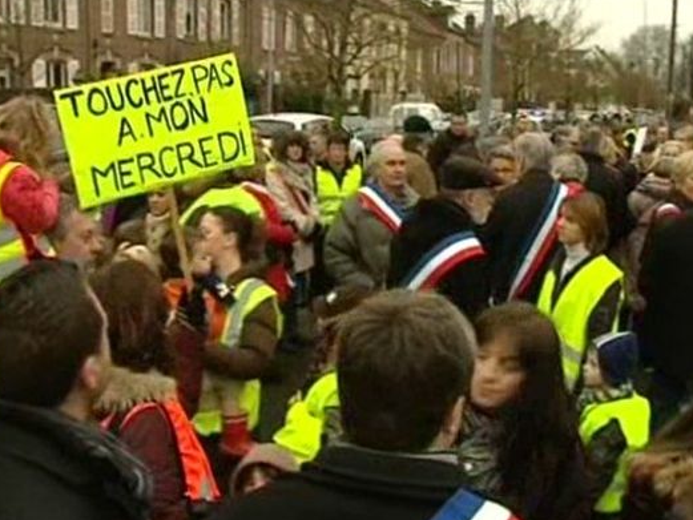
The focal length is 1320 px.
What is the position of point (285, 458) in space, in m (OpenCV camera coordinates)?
(-0.15, 0.48, 3.19)

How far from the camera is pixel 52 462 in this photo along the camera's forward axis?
102 inches

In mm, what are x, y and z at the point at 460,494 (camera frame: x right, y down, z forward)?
(197, 404, 2279)

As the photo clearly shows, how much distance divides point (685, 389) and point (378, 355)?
424cm

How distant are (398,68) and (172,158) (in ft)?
169

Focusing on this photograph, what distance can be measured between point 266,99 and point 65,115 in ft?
122

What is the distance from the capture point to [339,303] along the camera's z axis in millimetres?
4418

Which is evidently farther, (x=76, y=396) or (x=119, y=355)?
(x=119, y=355)

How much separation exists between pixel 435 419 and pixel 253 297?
256 cm

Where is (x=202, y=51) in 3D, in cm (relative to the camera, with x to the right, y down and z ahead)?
(-572, -831, 5267)

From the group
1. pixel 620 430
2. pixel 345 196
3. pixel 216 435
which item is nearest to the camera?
pixel 620 430

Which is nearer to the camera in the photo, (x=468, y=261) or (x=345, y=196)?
(x=468, y=261)

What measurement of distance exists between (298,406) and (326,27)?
2984 centimetres

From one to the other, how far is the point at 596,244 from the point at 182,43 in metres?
49.7

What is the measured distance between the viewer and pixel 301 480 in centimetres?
232

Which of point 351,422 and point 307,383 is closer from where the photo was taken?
point 351,422

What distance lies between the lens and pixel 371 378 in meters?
2.35

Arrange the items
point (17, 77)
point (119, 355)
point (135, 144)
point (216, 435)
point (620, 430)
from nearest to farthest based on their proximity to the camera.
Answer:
point (119, 355) < point (620, 430) < point (216, 435) < point (135, 144) < point (17, 77)

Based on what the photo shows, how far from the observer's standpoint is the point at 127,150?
19.1 ft

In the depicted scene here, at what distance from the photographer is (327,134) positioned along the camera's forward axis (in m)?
11.3

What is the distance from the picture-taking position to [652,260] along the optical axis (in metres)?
6.29

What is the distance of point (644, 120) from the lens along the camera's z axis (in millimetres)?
37874

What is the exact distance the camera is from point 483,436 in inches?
150
